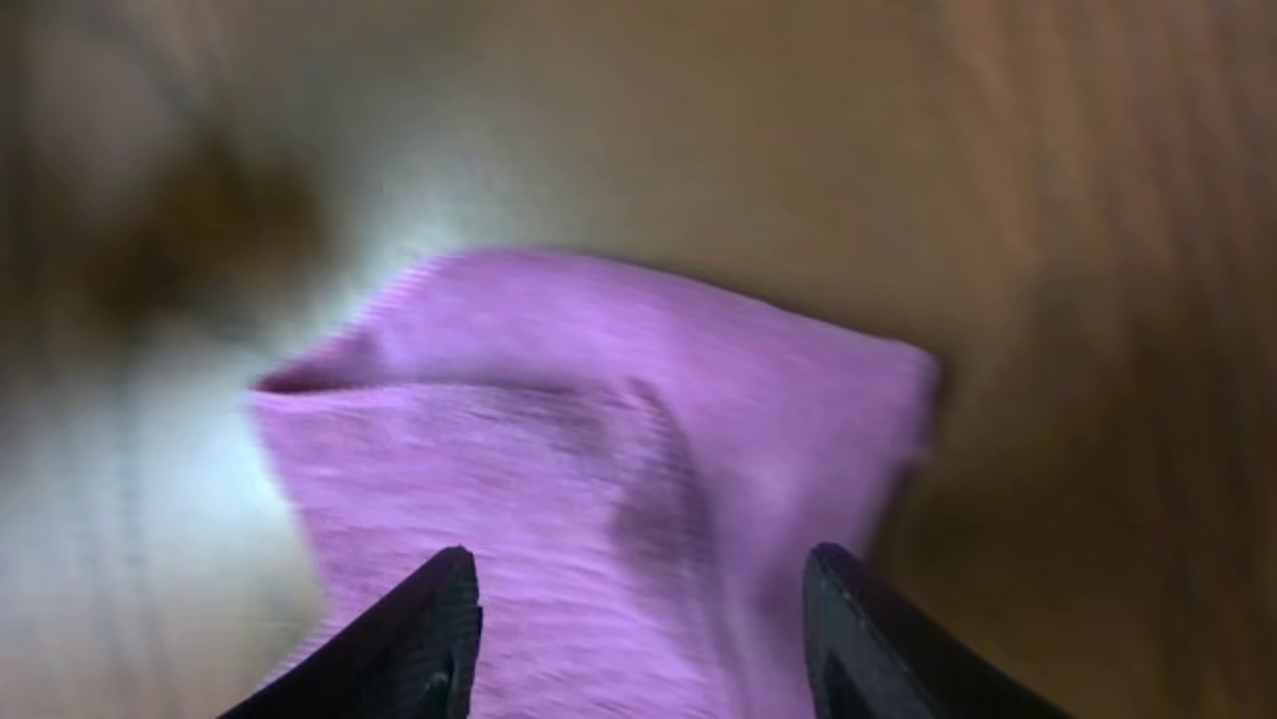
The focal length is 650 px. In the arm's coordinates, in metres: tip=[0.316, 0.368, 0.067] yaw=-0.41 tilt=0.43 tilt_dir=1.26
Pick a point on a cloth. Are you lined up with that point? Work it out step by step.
Cloth: pixel (569, 412)
Where the gripper would land: (646, 489)
Offset right in the image: about -0.020 m
Offset up in the image: about 0.019 m
Image right, in the arm's axes = (cos(yaw), sin(yaw)) = (cos(-0.41), sin(-0.41)) = (0.917, -0.399)
Image up, in the arm's axes = (-sin(yaw), cos(yaw)) = (0.399, 0.917)
Move = offset right * image right + offset up * image up = -0.020 * (0.917, -0.399) + 0.019 * (0.399, 0.917) = (-0.011, 0.025) m
New position = tip + move = (0.316, 0.368) + (-0.011, 0.025) = (0.305, 0.393) m
Length of the move = sqrt((-0.011)^2 + 0.025^2) = 0.027 m
Lined up (within 0.02 m)? 0.027 >= 0.02, so no
